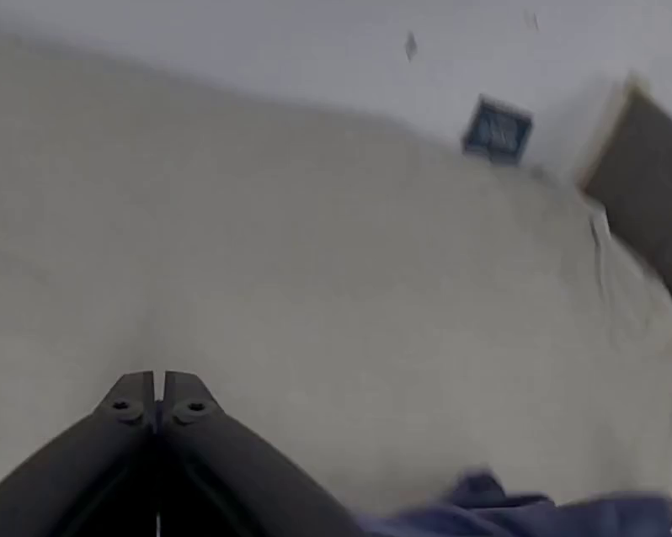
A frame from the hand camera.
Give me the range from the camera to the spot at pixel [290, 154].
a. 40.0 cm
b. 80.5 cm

b

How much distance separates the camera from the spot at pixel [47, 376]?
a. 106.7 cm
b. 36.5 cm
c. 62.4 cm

b

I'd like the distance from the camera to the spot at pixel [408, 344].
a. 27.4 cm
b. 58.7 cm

b

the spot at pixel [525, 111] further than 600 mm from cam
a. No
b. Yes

b

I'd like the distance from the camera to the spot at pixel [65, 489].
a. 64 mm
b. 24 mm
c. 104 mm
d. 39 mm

a

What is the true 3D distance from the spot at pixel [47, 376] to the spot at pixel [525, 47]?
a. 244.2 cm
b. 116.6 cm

b

